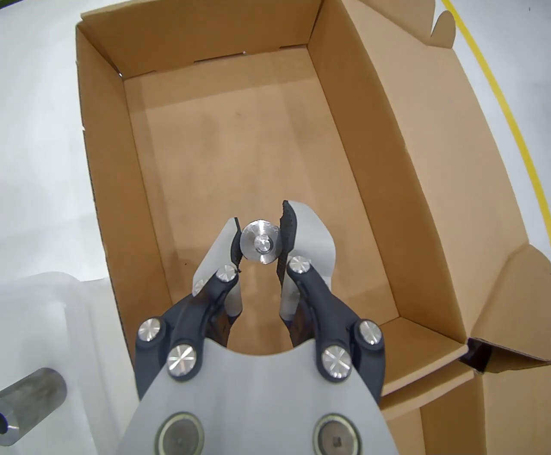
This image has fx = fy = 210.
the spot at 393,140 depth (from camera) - 0.156 metres
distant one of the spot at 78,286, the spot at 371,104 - The spot at 371,104
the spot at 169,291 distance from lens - 0.180 metres
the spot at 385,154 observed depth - 0.166 metres
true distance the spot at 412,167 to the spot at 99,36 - 0.270 metres
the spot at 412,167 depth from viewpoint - 0.147 metres
